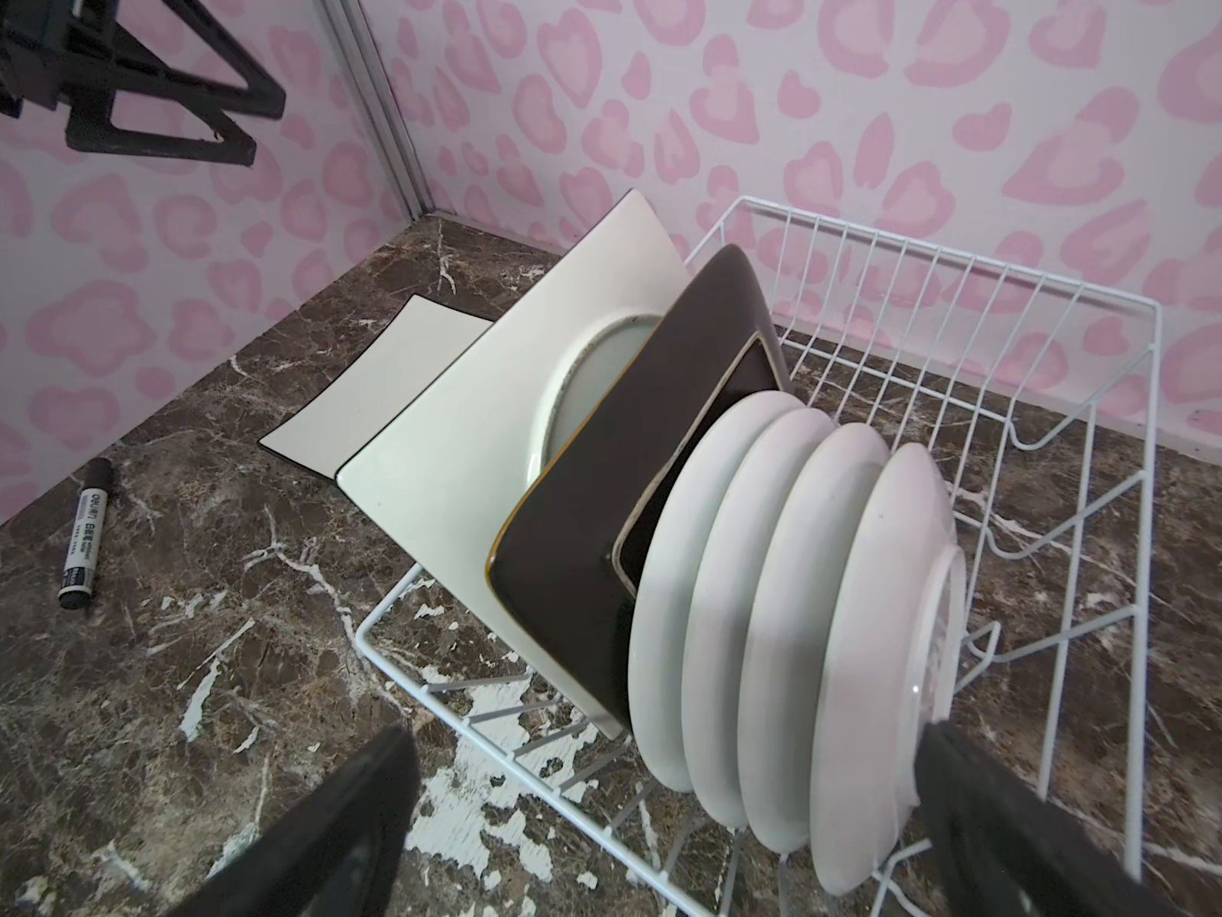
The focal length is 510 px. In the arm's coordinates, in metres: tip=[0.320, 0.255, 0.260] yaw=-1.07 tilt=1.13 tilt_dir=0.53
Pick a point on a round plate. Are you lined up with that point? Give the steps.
Round plate: pixel (878, 605)
Where the gripper would land, going straight down: (683, 845)
Error right in the picture ≈ 0.078 m
Error up in the picture ≈ 0.059 m
Picture right, in the arm's axes = (cos(yaw), sin(yaw)) = (cos(-1.07), sin(-1.07)) = (0.480, -0.877)
Picture up, in the arm's axes = (-sin(yaw), cos(yaw)) = (0.877, 0.480)
Move = error right × picture right + error up × picture up = 0.078 × (0.480, -0.877) + 0.059 × (0.877, 0.480) = (0.089, -0.040) m
New position = tip + move = (0.320, 0.255) + (0.089, -0.040) = (0.409, 0.215) m
Length of the move = √(0.089² + (-0.040)²) = 0.098 m
Lined up (within 0.02 m)? 0.098 ≥ 0.02, so no
